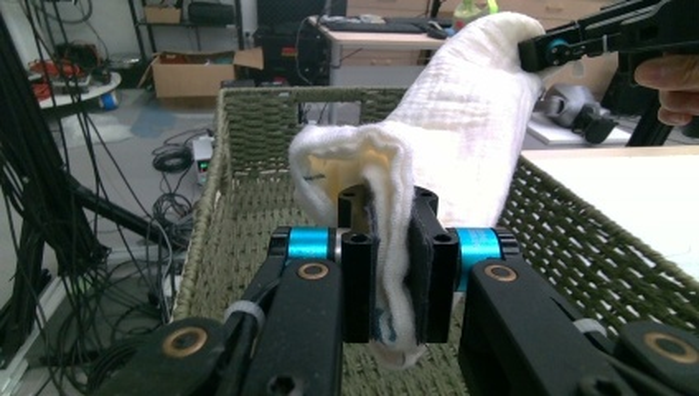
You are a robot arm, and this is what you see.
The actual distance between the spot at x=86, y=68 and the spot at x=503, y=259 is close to 299 cm.
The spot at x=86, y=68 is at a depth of 233 cm.
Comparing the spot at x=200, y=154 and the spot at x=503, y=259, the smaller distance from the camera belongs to the spot at x=503, y=259.
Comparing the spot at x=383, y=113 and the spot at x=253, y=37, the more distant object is the spot at x=253, y=37.
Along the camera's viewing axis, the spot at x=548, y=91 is 255 cm out.
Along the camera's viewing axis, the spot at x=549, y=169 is 56 cm out.
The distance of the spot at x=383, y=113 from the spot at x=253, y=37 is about 263 cm.
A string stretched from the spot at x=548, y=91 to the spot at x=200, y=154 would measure 237 cm.
